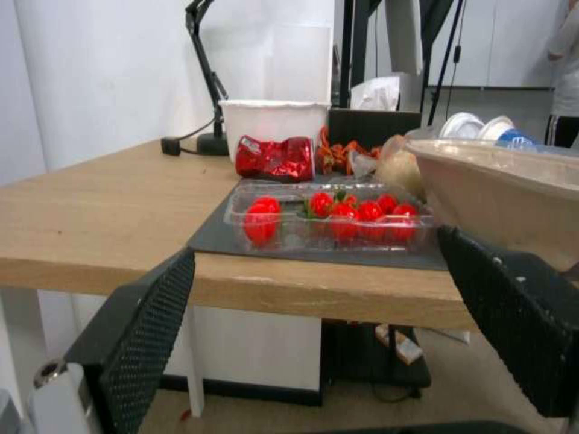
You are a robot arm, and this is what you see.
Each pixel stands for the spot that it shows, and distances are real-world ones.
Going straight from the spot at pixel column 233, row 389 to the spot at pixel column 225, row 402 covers 4.2cm.
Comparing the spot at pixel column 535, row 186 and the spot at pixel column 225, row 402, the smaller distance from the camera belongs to the spot at pixel column 535, row 186.
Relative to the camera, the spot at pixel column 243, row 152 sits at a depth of 46.1cm.
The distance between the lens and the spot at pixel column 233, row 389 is 108.0cm.
